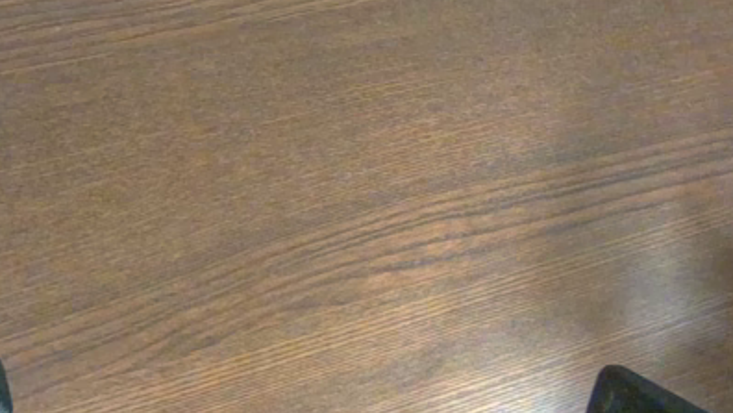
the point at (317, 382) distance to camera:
12.2 in
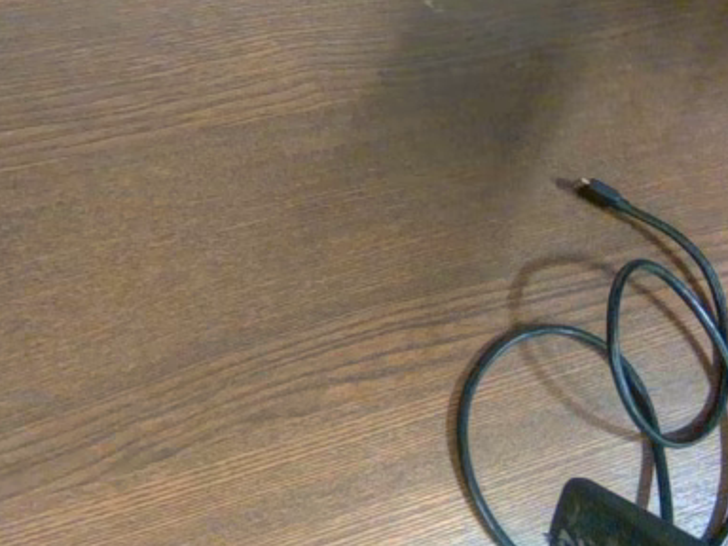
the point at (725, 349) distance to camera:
15.5 in
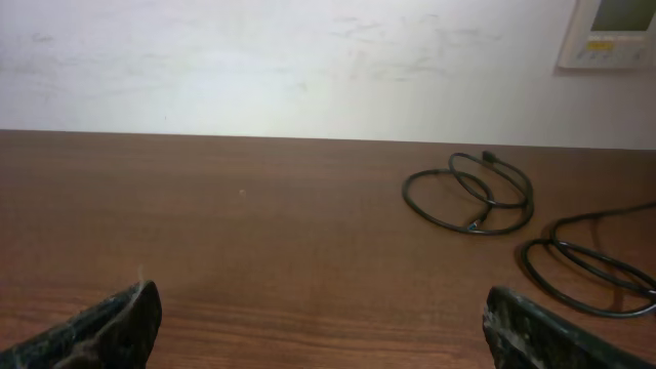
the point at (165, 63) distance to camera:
22.8 in
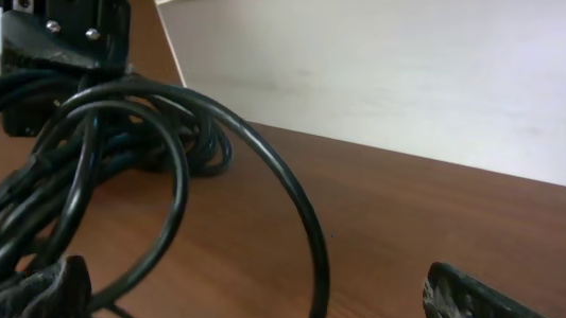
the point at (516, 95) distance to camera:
23.2 in
